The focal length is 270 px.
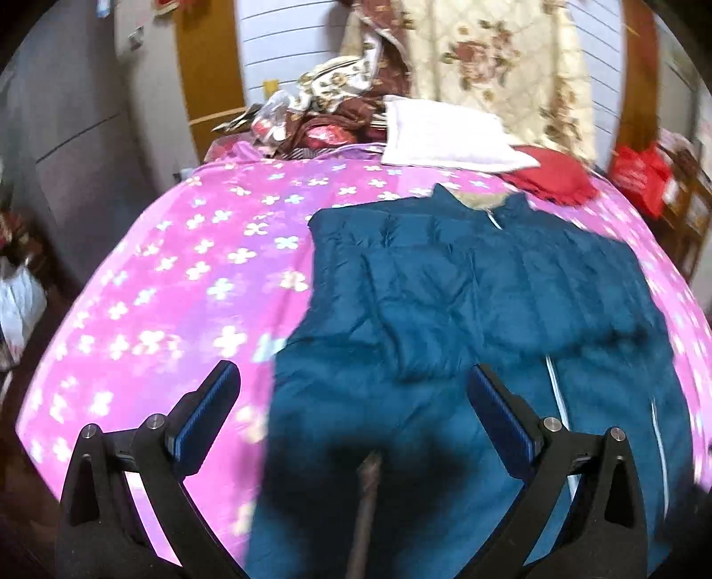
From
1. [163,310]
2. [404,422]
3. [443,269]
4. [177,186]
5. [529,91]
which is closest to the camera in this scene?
[404,422]

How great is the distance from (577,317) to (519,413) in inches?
8.80

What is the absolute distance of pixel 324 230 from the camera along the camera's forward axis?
1.091ft

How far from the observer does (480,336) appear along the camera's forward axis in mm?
220

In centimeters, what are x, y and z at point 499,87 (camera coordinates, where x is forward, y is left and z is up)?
(67.3, -52.5, 73.1)

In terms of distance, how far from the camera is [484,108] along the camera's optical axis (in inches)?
29.13

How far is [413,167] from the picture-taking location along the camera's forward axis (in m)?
0.616

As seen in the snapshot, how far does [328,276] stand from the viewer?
287 millimetres

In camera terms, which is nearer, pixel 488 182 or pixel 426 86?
pixel 488 182

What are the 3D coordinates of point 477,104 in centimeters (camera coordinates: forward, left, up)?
(73.5, -44.4, 66.6)

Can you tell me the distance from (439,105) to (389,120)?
0.594ft

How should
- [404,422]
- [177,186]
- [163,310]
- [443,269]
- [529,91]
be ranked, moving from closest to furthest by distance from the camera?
[404,422] → [443,269] → [163,310] → [177,186] → [529,91]

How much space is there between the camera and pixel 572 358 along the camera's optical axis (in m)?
0.216

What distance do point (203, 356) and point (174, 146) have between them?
4.547 feet

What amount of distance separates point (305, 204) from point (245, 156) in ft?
1.314

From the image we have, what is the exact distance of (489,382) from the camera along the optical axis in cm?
9.0

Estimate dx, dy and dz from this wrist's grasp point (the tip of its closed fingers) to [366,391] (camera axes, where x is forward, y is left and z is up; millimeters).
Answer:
(82, -12, -46)

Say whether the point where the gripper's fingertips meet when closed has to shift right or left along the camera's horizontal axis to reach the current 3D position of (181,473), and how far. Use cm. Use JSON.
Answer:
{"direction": "left", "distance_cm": 4.9}

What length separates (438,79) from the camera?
2.274ft

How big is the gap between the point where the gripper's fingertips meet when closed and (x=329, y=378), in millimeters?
97

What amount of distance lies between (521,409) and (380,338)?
0.551 ft

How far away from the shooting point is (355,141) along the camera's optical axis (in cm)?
76.1

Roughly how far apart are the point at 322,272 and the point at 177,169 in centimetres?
143.1

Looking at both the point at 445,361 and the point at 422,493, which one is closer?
the point at 422,493

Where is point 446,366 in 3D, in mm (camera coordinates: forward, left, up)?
(209, -76, -61)

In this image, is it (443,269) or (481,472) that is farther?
(443,269)

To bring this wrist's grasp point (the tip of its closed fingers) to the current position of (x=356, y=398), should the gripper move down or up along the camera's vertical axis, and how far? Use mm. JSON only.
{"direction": "down", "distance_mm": 50}
